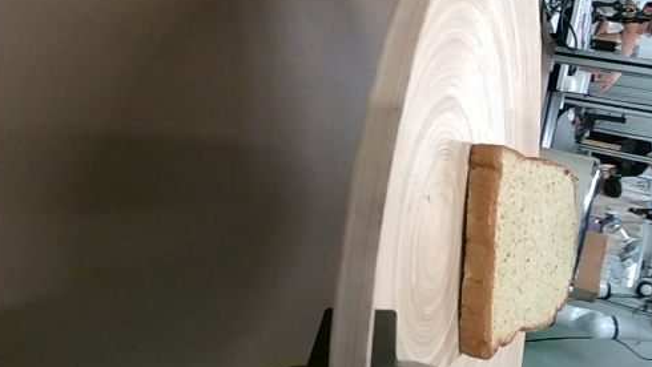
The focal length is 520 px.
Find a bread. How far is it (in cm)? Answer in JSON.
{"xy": [520, 246], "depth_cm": 29.0}
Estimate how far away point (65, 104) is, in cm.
17.9
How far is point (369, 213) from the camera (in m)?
0.114
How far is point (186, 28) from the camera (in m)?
0.221
